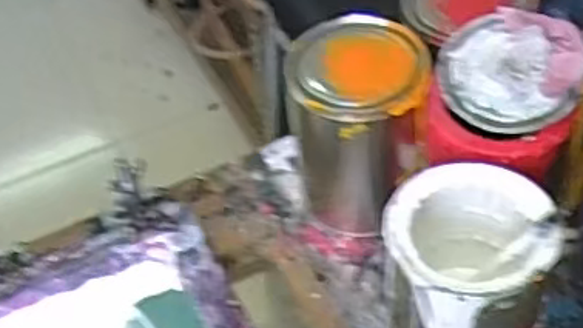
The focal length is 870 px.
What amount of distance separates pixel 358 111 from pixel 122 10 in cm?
165.2

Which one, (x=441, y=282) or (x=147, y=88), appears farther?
(x=147, y=88)

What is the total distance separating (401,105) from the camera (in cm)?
63.2

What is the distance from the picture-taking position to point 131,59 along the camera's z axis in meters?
2.058

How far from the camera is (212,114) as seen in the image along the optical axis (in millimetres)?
1907

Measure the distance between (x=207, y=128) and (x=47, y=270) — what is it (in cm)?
120.0

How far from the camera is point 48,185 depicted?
1.926 m

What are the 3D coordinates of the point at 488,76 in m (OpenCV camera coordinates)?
(0.143, -0.064, 0.625)

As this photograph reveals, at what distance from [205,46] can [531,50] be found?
1.196 m

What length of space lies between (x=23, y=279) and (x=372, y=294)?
27.2 cm

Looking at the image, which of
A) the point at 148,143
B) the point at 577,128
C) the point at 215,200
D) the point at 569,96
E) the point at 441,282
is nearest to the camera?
the point at 441,282

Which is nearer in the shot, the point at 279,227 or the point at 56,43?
the point at 279,227

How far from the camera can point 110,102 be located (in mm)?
2010

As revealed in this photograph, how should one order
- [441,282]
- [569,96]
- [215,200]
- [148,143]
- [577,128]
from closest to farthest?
[441,282] < [569,96] < [577,128] < [215,200] < [148,143]

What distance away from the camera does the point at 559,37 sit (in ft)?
1.975

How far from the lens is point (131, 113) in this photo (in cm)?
198.6

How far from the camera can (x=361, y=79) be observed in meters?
0.645

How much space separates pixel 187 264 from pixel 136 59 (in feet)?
4.716

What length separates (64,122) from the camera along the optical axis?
78.95 inches

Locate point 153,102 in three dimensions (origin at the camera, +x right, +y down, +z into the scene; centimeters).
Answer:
(-30.6, -13.6, 198.0)

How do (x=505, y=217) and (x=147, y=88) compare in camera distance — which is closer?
(x=505, y=217)

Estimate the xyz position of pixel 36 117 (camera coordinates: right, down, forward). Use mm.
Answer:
(-572, -103, 2023)

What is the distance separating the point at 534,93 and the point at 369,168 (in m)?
0.150
